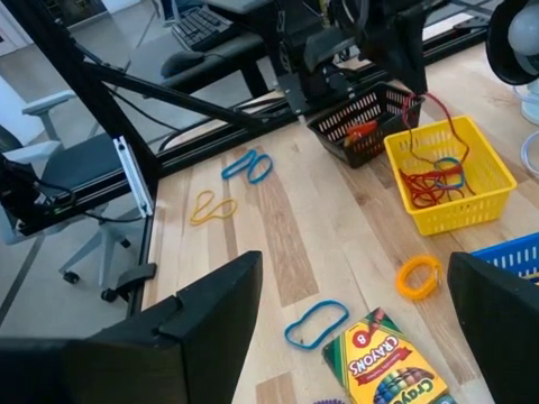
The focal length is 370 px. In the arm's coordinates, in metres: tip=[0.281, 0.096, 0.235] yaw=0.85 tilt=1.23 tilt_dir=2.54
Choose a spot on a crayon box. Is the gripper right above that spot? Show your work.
Crayon box: pixel (384, 374)
Going straight down, the gripper lands: below the picture
Offset right in the picture ~ -0.031 m
Offset up in the picture ~ 0.072 m
Picture right, in the arm's axes = (cos(yaw), sin(yaw)) = (cos(0.85), sin(0.85)) = (0.660, 0.751)
Picture up, in the arm's axes = (-sin(yaw), cos(yaw)) = (-0.751, 0.660)
Move = offset right * picture right + offset up * picture up = -0.031 * (0.660, 0.751) + 0.072 * (-0.751, 0.660) = (-0.075, 0.024) m
New position = tip + move = (0.281, 0.096) + (-0.075, 0.024) = (0.206, 0.120) m
Distance to move = sqrt((-0.075)**2 + 0.024**2) = 0.079 m
Lined up (within 0.02 m)? 0.079 >= 0.02, so no
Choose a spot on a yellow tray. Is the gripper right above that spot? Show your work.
Yellow tray: pixel (472, 209)
Going straight down, the gripper lands: below the picture
Offset right in the picture ~ 0.088 m
Offset up in the picture ~ 0.222 m
Picture right, in the arm's axes = (cos(yaw), sin(yaw)) = (cos(0.85), sin(0.85)) = (0.660, 0.751)
Picture up, in the arm's axes = (-sin(yaw), cos(yaw)) = (-0.751, 0.660)
Move = offset right * picture right + offset up * picture up = 0.088 * (0.660, 0.751) + 0.222 * (-0.751, 0.660) = (-0.109, 0.213) m
New position = tip + move = (0.281, 0.096) + (-0.109, 0.213) = (0.172, 0.309) m
Distance to move = sqrt((-0.109)**2 + 0.213**2) = 0.239 m
Lined up (within 0.02 m)? 0.239 >= 0.02, so no
